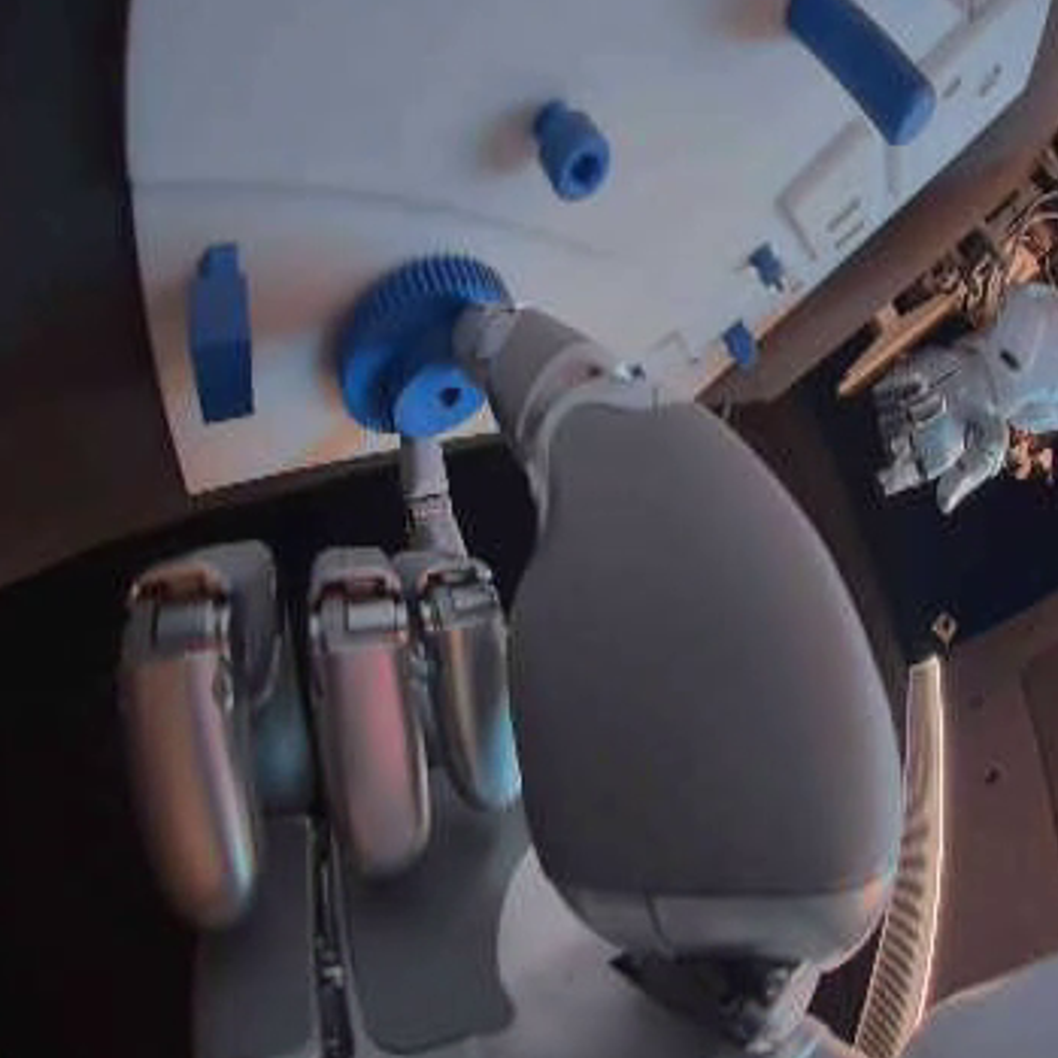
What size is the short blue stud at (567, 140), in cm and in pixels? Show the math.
True size ≈ 1.8 cm
Endpoints: (549, 105), (593, 191)
Size in pixels = √((593 − 549)² + (191 − 105)²) = 97 px
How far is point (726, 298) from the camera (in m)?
0.22
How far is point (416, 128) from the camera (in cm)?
6.1
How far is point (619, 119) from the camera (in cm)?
7.9
